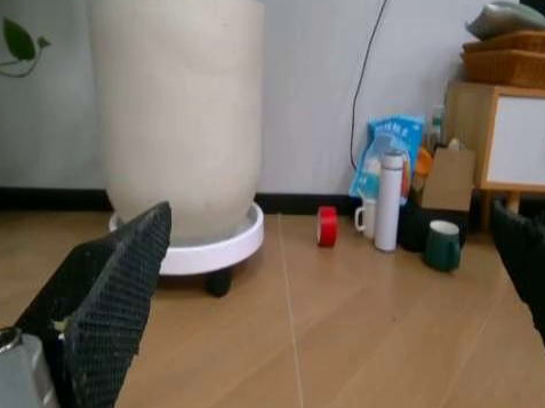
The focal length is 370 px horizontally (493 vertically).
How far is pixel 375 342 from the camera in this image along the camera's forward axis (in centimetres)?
75.1

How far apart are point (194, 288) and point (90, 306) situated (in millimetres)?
864

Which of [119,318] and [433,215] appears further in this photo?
[433,215]

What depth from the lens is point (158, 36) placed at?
0.716m

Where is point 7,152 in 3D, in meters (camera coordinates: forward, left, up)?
(1.297, 0.906, 0.132)

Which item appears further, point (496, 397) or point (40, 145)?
point (40, 145)

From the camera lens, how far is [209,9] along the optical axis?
0.726 metres

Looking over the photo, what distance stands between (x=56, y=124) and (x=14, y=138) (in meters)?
0.151

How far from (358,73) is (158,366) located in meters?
0.966

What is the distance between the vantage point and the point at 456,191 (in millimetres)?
1069

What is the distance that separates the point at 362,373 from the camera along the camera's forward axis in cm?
67.8

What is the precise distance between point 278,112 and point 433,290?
26.76 inches

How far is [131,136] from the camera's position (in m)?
0.770

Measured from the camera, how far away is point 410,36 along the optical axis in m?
1.257

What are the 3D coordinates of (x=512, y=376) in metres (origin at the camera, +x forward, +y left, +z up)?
(0.671, -0.457, -0.246)

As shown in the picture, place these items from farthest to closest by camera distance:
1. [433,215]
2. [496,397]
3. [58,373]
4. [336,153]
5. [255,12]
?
[336,153] → [433,215] → [255,12] → [496,397] → [58,373]

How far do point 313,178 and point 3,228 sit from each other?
1.016 m

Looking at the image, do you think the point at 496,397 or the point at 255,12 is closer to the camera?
the point at 496,397

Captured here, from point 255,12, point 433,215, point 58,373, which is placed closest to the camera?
point 58,373

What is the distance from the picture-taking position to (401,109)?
130.5cm

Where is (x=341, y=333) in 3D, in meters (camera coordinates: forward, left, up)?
(0.778, -0.147, -0.206)

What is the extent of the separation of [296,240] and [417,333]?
470 mm

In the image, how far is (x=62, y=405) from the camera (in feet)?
0.239
